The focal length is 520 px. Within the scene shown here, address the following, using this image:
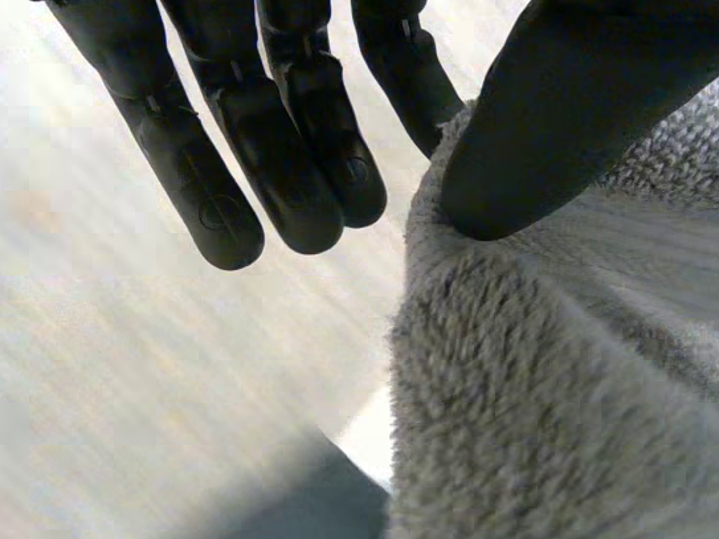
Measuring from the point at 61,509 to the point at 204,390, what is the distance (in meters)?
0.17

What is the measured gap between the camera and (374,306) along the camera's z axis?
0.60 metres

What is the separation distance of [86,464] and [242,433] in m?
0.15

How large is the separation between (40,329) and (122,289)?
0.08m

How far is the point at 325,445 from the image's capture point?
579 millimetres

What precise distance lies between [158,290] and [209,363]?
3.57 inches

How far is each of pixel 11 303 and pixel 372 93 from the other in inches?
16.76

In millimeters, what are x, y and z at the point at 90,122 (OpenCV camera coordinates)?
(-259, -142, 501)

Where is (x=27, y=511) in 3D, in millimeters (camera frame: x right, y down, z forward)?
(-308, 225, 489)

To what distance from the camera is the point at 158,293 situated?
52.3 centimetres

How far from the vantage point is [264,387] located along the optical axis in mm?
558

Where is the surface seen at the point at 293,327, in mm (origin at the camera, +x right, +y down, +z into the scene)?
(-72, 63, 568)

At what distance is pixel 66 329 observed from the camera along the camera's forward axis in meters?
0.50

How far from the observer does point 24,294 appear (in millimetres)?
485

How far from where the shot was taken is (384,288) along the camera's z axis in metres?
0.60

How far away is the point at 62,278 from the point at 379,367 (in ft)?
1.11

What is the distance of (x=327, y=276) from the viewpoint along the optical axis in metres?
0.58

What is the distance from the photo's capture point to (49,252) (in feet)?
1.61
